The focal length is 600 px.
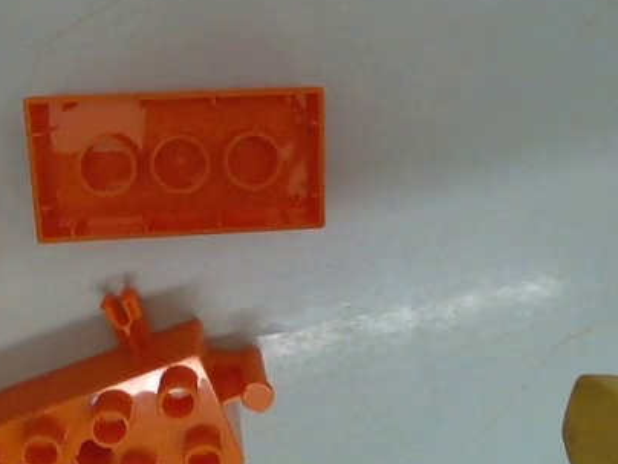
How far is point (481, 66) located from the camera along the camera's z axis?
0.15m

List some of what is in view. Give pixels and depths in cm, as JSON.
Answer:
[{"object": "upturned flat brick", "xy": [173, 163], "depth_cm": 13.1}]

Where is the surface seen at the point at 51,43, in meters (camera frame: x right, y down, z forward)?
(-0.058, -0.042, 0.128)

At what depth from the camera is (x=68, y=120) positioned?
0.12 metres

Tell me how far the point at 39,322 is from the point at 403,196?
0.10 metres

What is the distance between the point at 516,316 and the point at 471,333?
0.01 metres

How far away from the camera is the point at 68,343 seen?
0.15 meters

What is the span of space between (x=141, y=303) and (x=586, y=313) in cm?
11.9

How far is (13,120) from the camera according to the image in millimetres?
131

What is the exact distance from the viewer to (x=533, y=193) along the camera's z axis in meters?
0.16

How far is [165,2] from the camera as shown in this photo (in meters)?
0.13

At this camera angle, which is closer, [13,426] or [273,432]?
[13,426]

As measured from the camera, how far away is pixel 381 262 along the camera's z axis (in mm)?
158

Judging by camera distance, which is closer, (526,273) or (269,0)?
(269,0)

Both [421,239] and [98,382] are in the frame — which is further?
[421,239]

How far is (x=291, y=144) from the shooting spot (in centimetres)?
13.3

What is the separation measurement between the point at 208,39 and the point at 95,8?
0.03 m

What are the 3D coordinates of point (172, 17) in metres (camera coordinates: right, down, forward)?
(-0.031, -0.049, 0.132)
